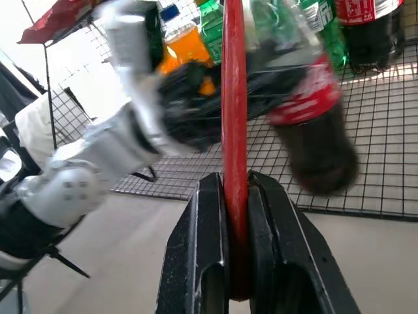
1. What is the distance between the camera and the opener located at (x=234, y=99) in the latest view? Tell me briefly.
Its depth is about 7 centimeters.
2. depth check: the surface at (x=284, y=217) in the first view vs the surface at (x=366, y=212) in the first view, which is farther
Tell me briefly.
The surface at (x=366, y=212) in the first view is the more distant one.
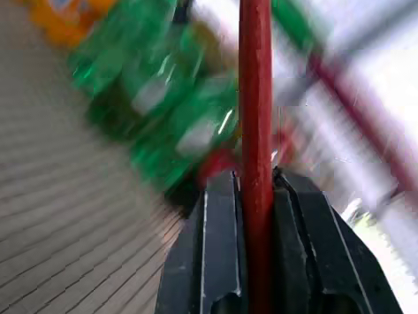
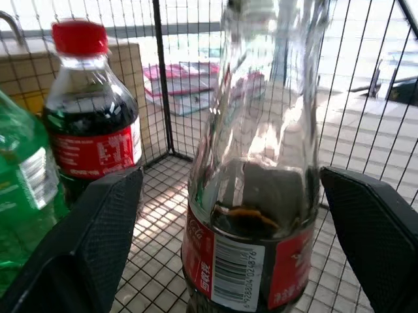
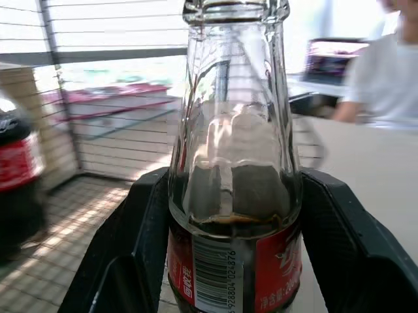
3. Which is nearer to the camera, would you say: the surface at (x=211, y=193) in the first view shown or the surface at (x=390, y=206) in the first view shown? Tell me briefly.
The surface at (x=211, y=193) in the first view shown is nearer the lens.
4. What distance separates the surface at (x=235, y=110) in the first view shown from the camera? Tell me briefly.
Estimated at 7 centimeters.
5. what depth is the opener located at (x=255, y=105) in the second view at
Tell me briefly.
8 centimeters, roughly.
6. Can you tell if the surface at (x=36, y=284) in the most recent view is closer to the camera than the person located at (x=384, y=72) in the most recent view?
yes
